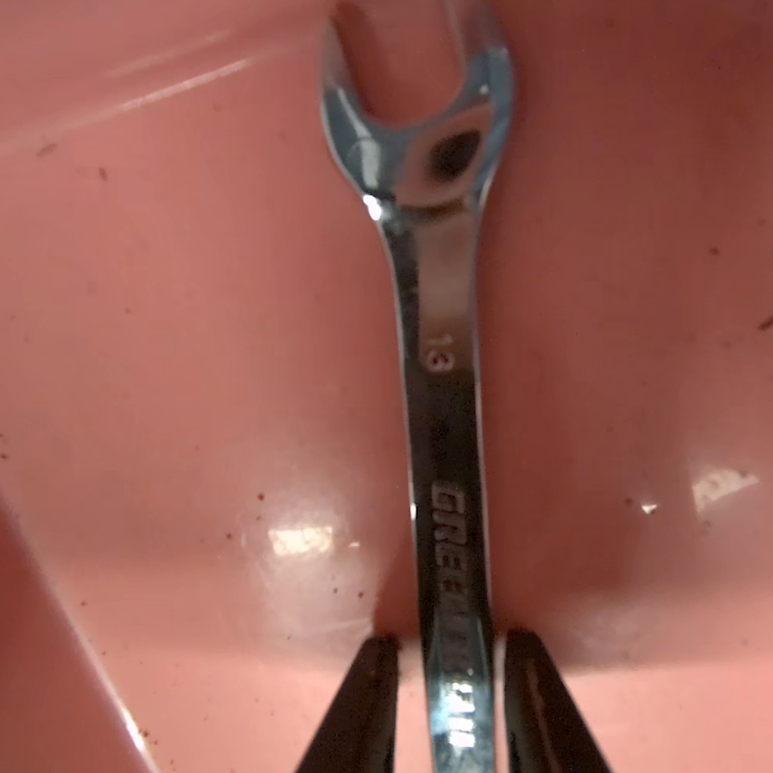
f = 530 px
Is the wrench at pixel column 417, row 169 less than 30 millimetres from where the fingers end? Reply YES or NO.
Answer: NO
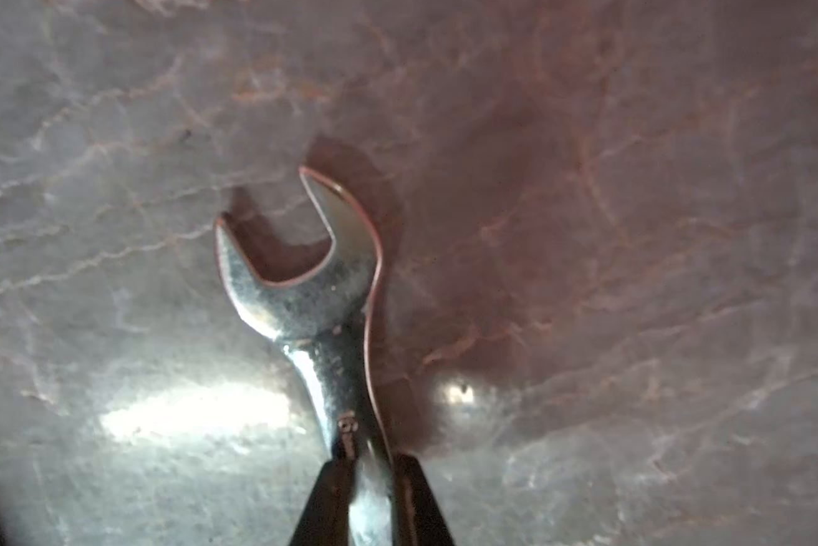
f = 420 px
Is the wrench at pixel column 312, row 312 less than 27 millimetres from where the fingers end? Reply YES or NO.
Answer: NO
